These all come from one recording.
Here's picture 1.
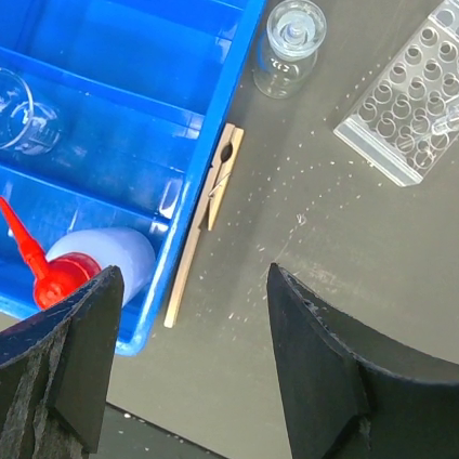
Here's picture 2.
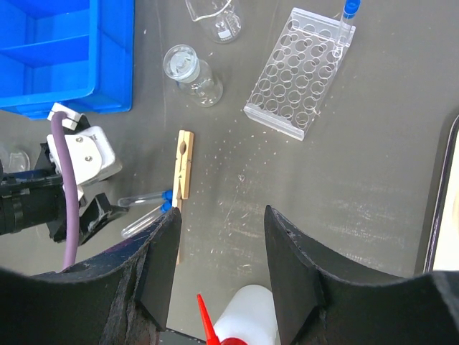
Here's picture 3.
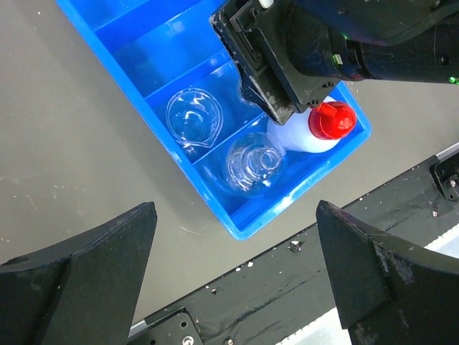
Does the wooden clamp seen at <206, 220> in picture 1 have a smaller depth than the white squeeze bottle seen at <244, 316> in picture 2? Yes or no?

no

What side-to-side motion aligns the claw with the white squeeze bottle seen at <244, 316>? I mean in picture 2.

18 millimetres right

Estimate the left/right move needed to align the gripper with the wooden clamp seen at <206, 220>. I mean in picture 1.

5 millimetres right

